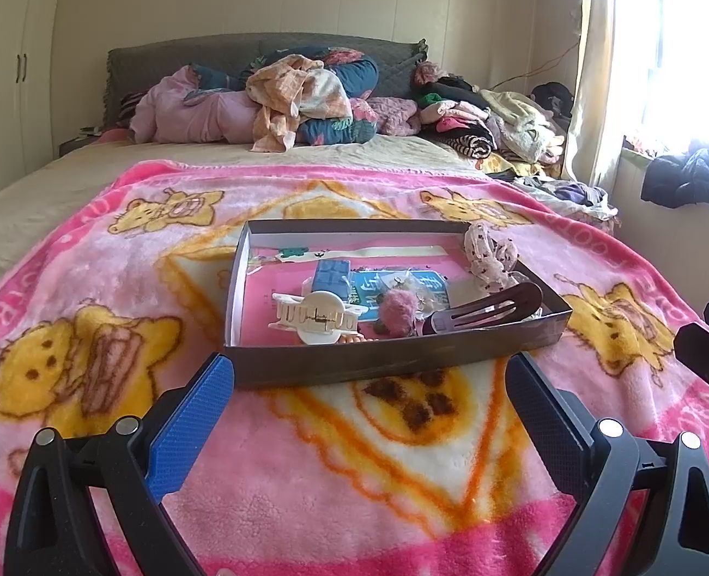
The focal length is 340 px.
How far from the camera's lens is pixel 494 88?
2057mm

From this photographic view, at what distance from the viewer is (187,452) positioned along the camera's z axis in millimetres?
75

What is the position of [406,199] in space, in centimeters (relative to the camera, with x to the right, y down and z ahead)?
(10.1, -17.1, 62.8)

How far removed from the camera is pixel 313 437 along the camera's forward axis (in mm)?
199

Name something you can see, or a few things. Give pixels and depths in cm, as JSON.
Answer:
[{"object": "pink bear-print blanket", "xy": [314, 463], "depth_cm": 18.4}, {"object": "pink pom-pom", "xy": [398, 308], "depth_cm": 26.8}, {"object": "dark maroon snap clip", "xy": [483, 310], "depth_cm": 27.3}, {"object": "blue card", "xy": [330, 278], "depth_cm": 27.6}, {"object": "spotted sheer bow", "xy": [488, 256], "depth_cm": 31.5}, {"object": "shallow dark box", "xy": [395, 362], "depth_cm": 23.6}]

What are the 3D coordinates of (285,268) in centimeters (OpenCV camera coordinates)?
(-7.6, -2.1, 36.4)

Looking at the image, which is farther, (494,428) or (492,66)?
(492,66)

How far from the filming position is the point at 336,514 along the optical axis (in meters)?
0.157

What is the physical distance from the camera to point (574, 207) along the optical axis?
1183 mm

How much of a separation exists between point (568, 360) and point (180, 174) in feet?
2.619

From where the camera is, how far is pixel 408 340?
22.5 centimetres

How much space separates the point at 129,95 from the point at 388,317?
2.268m

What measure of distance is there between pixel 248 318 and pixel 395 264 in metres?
0.190

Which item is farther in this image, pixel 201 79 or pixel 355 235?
pixel 201 79

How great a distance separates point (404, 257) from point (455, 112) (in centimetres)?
146.7

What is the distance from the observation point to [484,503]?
0.164m

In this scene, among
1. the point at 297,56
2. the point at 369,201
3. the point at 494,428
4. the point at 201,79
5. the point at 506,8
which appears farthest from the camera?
the point at 506,8

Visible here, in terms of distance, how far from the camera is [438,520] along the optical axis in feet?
0.510
